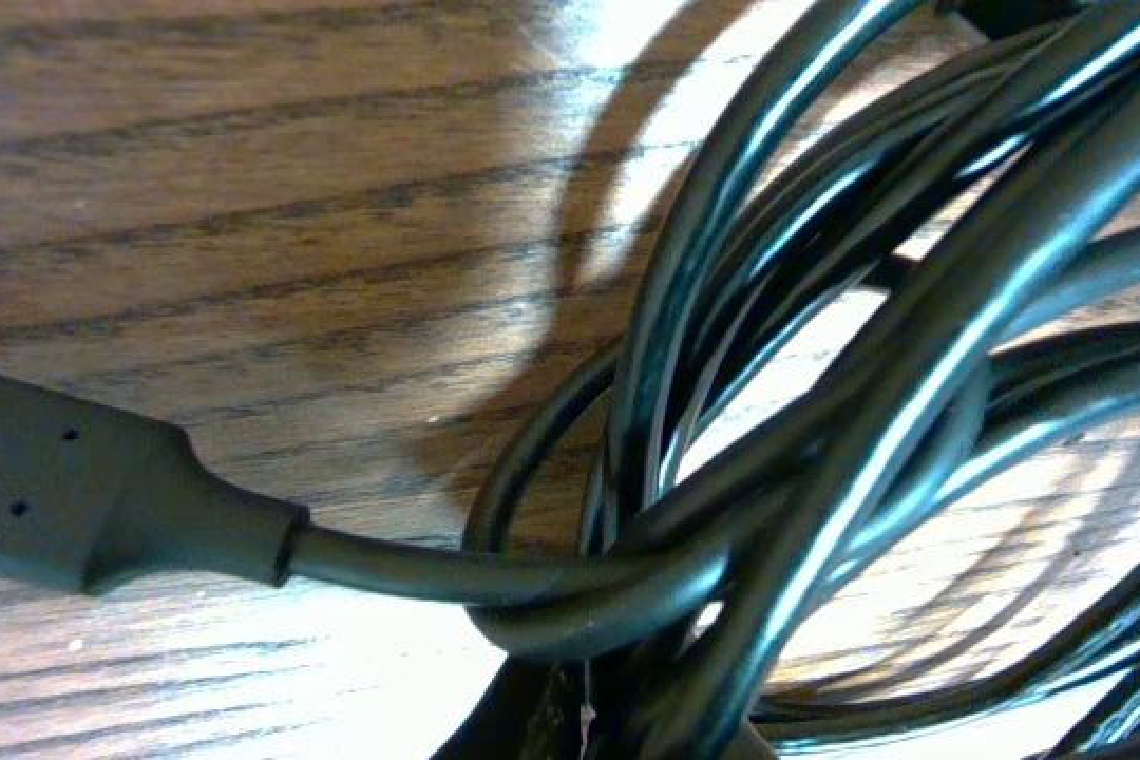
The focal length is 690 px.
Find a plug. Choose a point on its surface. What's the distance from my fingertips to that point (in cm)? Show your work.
Where the fingertips would meet: at (609, 624), depth ≈ 9.5 cm
Plug: at (87, 505), depth ≈ 6.3 cm
Ahead = object depth - fingertip depth = 6.3 - 9.5 = -3.2 cm
Right of the fingertips ≈ -4.8 cm
Down from the fingertips ≈ -2.2 cm
Total distance = √(ahead² + right² + down²) = √((-3.2)² + (-4.8)² + (-2.2)²) = 6.2 cm
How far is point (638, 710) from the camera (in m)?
0.065
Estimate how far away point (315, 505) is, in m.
0.077
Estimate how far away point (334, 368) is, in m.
0.070
